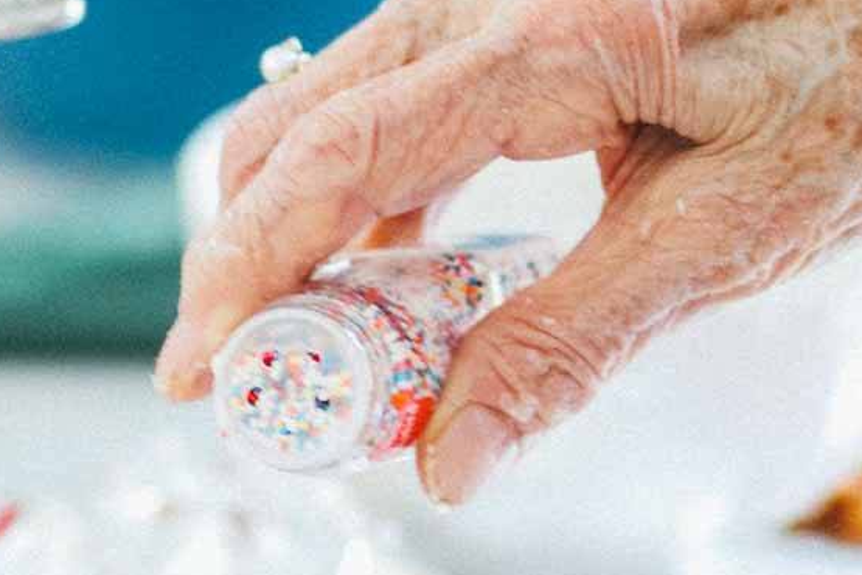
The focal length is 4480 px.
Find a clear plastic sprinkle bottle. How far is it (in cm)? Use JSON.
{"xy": [362, 350], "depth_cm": 68.8}
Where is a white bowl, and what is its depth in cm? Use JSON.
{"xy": [687, 398], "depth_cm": 84.6}
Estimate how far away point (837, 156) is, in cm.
71.6
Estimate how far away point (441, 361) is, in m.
0.702
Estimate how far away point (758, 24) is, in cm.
70.7
